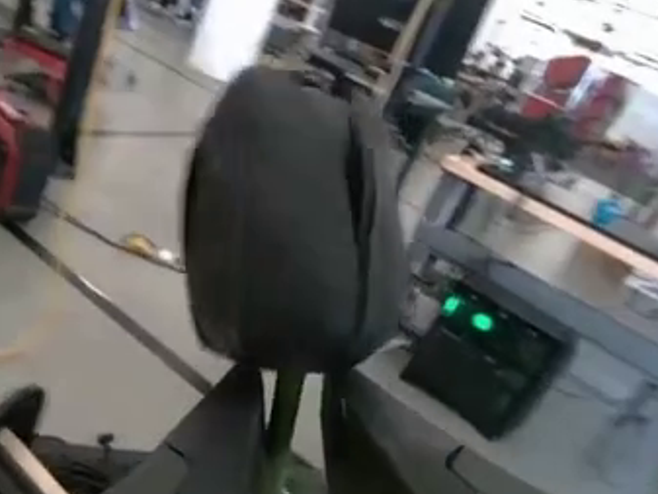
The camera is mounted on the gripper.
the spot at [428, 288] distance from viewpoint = 282.3 centimetres
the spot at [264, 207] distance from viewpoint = 9.3 centimetres
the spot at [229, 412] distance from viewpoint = 8.0 centimetres
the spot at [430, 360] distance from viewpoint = 263.1 centimetres
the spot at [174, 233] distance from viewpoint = 293.2 centimetres
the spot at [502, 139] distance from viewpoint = 301.1 centimetres
